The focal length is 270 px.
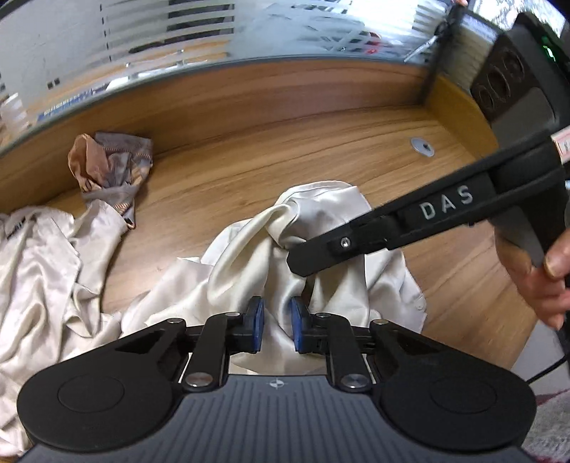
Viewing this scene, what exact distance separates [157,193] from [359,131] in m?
0.402

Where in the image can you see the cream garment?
[245, 256]

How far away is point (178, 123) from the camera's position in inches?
14.98

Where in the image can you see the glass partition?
[177,43]

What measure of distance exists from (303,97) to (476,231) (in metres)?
0.416

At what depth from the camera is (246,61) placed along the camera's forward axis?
344mm

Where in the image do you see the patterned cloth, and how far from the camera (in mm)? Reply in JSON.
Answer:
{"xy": [110, 164], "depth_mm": 335}

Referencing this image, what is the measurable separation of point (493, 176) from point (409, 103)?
69.6 centimetres

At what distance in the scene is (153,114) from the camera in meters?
0.343

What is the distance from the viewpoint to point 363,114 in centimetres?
53.6

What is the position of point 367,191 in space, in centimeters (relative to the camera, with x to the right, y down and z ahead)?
(13.9, -7.6, 40.7)

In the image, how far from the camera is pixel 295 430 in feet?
0.142

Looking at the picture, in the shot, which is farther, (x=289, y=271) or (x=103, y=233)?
(x=103, y=233)

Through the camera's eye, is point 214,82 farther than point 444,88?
No

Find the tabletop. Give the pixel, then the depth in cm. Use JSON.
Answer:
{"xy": [285, 160], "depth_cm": 42.4}

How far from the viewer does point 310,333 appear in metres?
0.095

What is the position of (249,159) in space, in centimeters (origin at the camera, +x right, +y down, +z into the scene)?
(-5.1, -13.0, 41.8)

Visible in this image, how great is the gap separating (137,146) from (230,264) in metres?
0.324

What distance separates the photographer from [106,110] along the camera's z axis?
292 mm

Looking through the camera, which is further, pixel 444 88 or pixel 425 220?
pixel 444 88

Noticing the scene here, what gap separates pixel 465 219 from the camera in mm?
81
